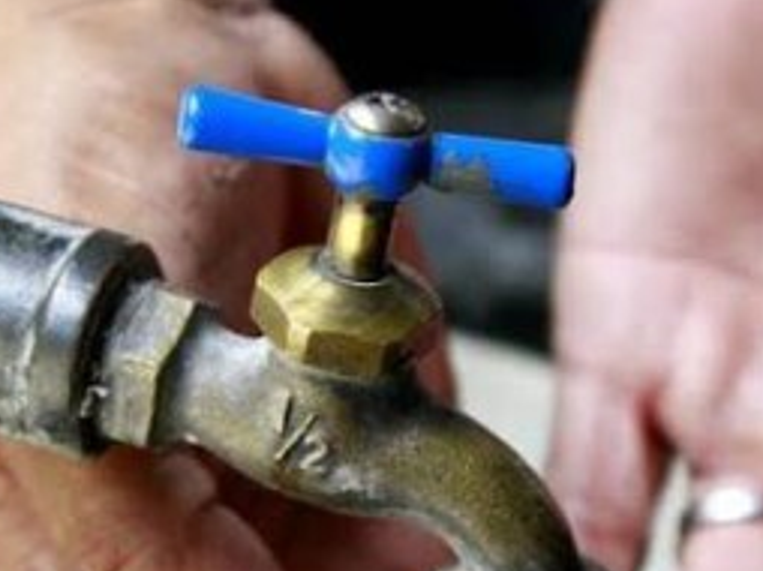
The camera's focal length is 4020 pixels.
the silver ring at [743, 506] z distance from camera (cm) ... 69
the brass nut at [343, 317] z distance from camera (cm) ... 51
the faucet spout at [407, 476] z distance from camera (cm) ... 53
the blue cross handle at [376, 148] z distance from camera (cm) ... 49
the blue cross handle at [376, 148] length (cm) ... 5
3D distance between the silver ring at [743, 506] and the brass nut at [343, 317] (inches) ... 7
